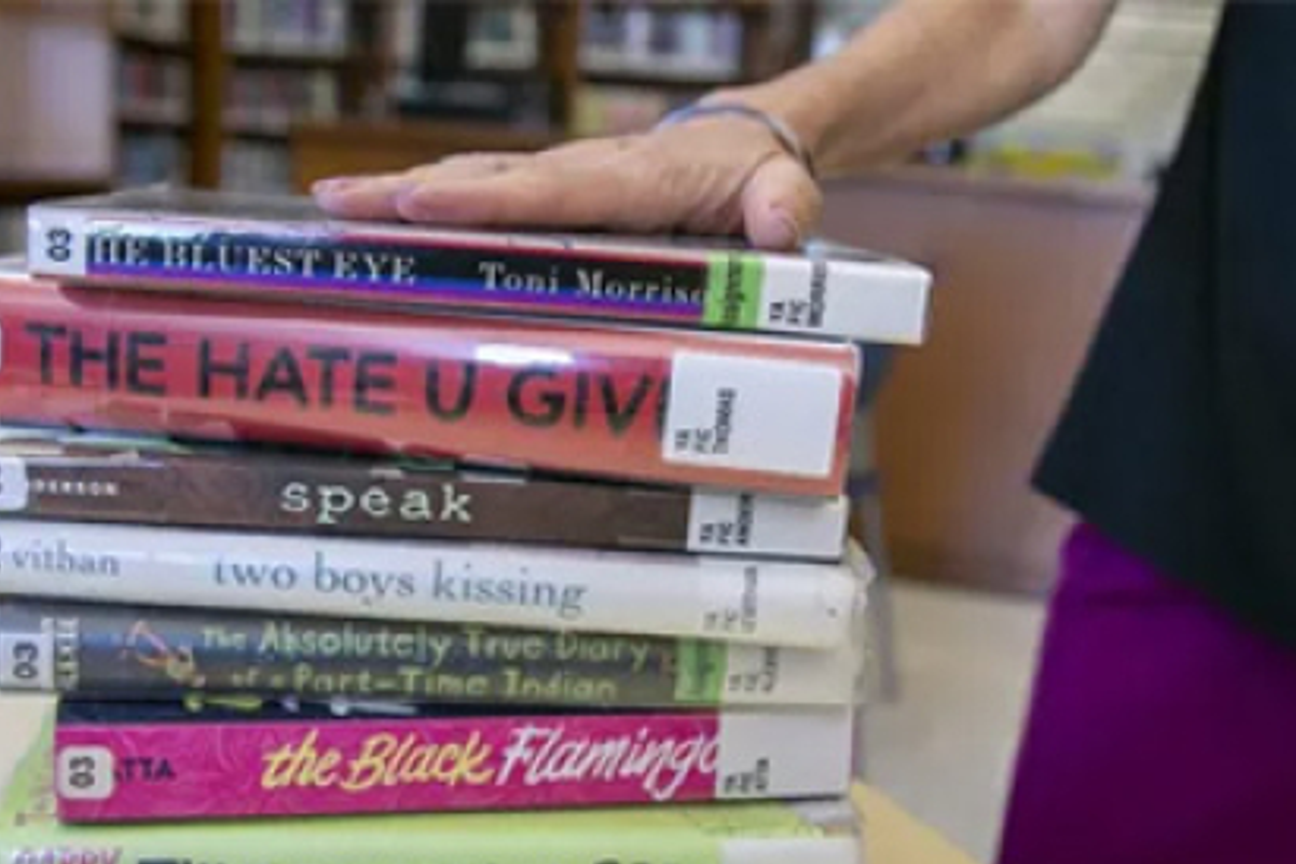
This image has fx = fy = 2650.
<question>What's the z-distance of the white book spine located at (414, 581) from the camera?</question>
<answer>63.8 cm</answer>
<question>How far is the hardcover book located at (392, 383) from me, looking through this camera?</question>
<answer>62.6 cm</answer>
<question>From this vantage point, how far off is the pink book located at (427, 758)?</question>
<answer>65.3 cm</answer>
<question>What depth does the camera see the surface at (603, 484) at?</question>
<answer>63.9 cm</answer>
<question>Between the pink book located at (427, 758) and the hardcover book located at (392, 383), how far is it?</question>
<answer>9.5 cm</answer>
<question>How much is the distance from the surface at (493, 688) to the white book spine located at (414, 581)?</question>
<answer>3.5 cm</answer>
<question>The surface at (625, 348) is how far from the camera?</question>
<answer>62.5 cm</answer>
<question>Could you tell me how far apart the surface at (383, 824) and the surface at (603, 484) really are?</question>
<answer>10.0 cm</answer>
